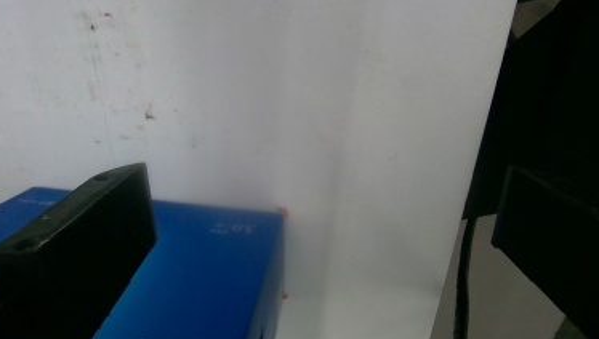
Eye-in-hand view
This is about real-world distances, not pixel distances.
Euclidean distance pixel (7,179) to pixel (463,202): 41.1 centimetres.
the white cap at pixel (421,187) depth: No white cap in view.
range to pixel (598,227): 6.5 centimetres.
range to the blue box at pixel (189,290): 21.0 centimetres.
